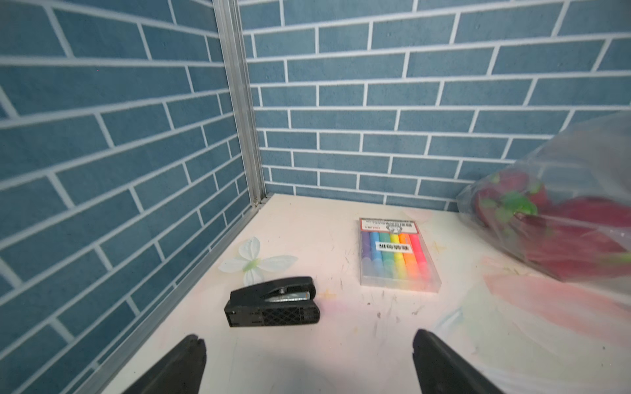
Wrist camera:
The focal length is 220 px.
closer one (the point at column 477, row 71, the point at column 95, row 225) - the point at column 95, row 225
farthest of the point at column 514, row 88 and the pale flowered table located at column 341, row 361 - the point at column 514, row 88
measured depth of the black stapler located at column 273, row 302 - 24.3 cm
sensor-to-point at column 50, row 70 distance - 21.4 cm
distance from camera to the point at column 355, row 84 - 40.8 cm
